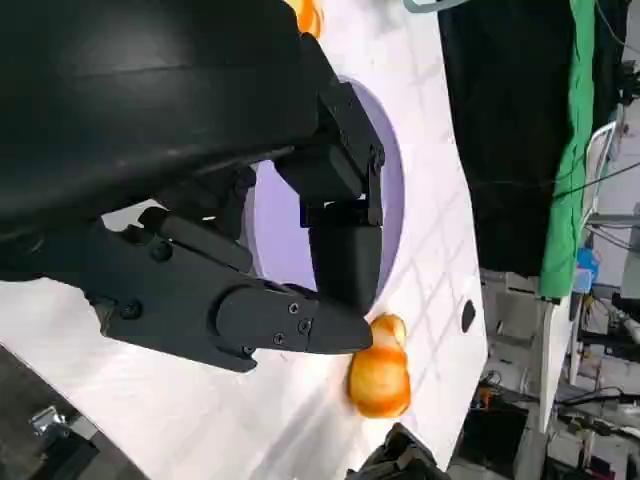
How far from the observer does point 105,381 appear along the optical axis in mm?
205

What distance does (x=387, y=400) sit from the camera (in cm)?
36.9

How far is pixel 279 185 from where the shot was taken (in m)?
0.281

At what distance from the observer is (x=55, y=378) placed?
18.6 centimetres

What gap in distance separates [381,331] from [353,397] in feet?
0.228

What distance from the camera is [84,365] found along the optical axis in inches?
7.70

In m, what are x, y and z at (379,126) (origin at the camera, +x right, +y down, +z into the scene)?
(0.049, -0.104, 0.355)

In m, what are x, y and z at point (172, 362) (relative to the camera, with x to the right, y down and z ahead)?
(-0.092, 0.073, 0.236)

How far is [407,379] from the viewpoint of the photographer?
38.6 cm

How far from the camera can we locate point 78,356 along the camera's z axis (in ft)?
0.634

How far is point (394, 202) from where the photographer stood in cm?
39.3

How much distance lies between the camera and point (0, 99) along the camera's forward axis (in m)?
0.042

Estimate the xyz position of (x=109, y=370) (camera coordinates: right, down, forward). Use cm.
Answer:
(-11.4, 6.8, 20.5)
